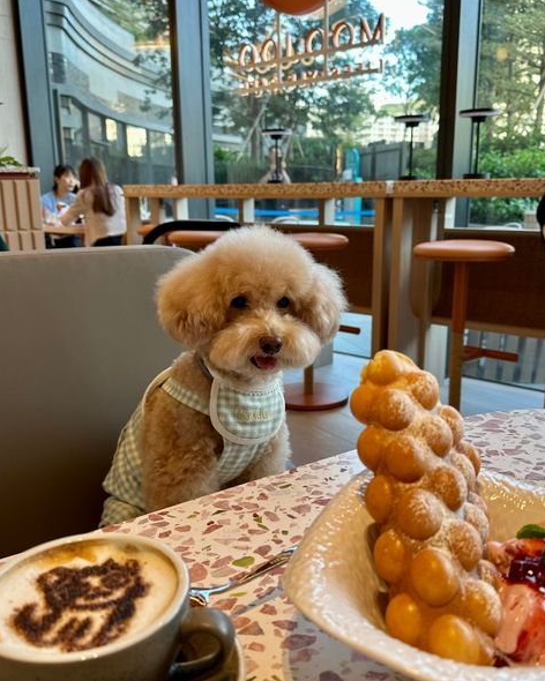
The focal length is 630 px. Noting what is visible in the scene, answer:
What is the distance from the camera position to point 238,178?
4990mm

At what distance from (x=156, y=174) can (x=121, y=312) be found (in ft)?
15.3

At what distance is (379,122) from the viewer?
3828 millimetres

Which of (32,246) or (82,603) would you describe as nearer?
(82,603)

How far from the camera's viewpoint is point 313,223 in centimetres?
402

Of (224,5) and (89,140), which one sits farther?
(89,140)

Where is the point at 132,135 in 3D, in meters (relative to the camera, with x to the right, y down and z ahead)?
(-1.28, -1.88, 5.84)

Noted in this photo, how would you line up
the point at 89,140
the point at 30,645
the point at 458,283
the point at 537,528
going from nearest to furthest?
the point at 30,645
the point at 537,528
the point at 458,283
the point at 89,140

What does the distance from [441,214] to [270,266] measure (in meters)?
2.16

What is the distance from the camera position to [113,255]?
4.05 ft

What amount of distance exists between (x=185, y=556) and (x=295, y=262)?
81 cm

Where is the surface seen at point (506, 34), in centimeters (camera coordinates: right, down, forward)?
(122, -160, 328)

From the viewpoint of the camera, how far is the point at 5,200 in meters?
3.44

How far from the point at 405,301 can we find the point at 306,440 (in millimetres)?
1021

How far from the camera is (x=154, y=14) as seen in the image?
210 inches

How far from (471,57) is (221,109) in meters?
2.25

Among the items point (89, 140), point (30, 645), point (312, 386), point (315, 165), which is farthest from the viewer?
point (89, 140)

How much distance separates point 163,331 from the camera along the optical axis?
4.34ft

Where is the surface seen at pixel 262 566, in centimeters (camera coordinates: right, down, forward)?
(-1, 21, 57)

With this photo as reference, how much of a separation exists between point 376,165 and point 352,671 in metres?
3.74

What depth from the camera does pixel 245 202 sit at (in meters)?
4.29

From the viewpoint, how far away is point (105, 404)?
1222 millimetres

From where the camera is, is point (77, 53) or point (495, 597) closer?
point (495, 597)
